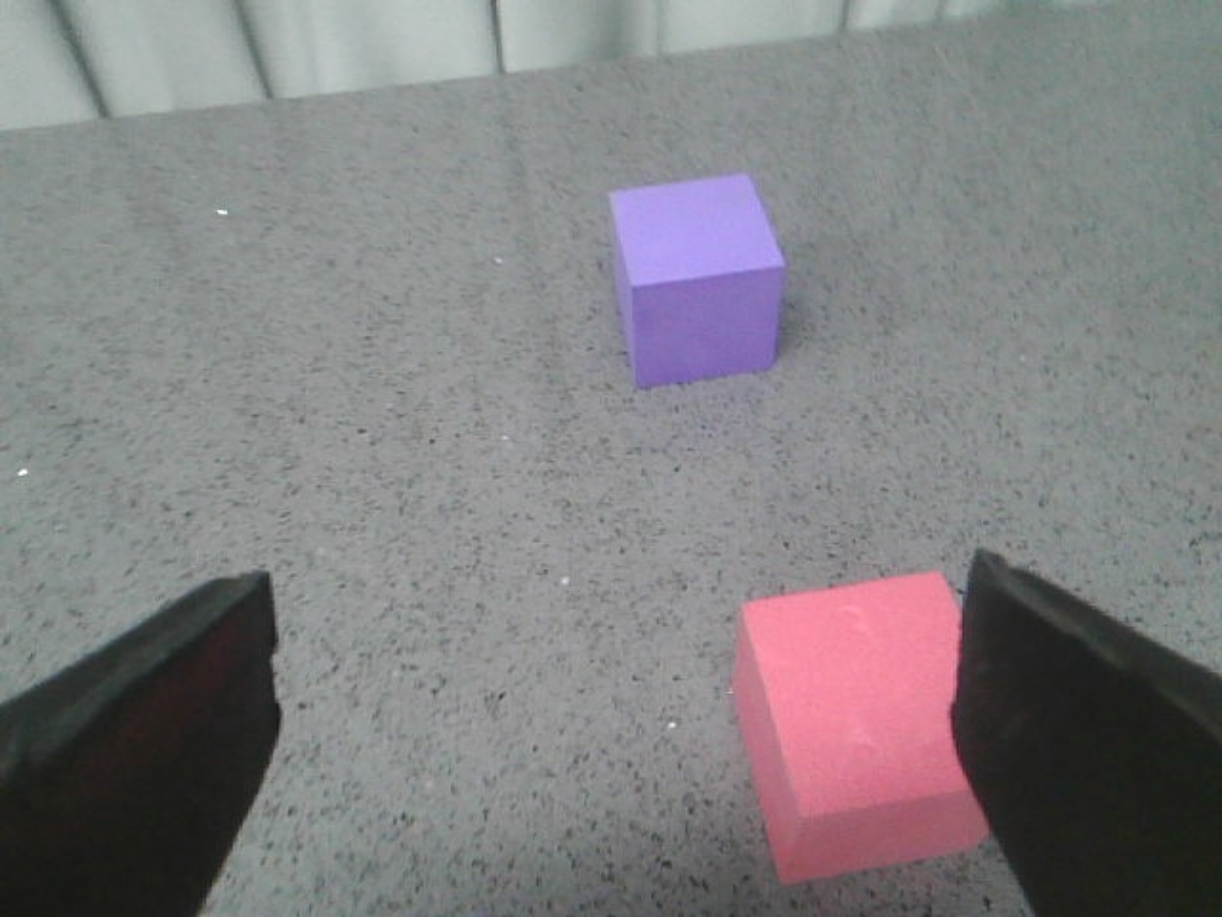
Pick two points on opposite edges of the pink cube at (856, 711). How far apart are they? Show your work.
Real span: about 8.1 cm
Edge pixels: (836, 588), (882, 867)
Apparent span = sqrt((882 - 836)^2 + (867 - 588)^2) = 283 px
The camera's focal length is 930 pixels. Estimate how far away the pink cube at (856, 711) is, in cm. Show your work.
Depth = focal length * real span / apparent span = 930 * 8.1 / 283 = 26.6 cm
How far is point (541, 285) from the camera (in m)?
0.451
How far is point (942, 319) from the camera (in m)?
0.420
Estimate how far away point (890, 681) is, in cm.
25.4
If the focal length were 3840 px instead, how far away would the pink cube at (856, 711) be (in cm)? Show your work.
Depth = focal length * real span / apparent span = 3840 * 8.1 / 283 = 109.9 cm
